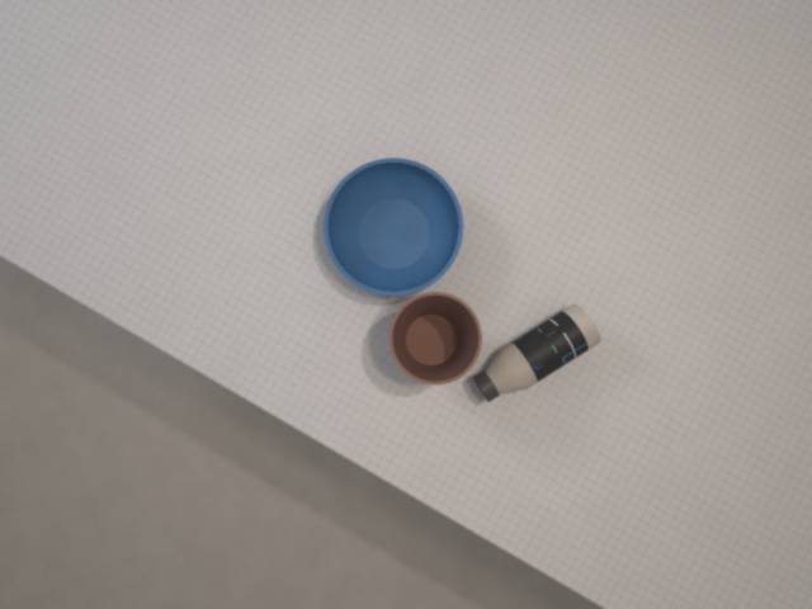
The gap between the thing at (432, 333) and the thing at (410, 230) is 13 millimetres.
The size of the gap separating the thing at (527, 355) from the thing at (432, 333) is 23 millimetres.
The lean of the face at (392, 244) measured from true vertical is 90 deg.
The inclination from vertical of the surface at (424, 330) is 90 deg.
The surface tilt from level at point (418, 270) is 37 deg.
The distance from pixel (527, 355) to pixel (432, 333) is 104 millimetres.
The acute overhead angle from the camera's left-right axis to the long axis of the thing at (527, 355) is 32 deg.
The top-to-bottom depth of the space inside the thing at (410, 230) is 39 millimetres.
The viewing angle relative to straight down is 4 deg.
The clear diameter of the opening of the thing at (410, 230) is 131 millimetres.
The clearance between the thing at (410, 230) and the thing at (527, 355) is 96 millimetres.
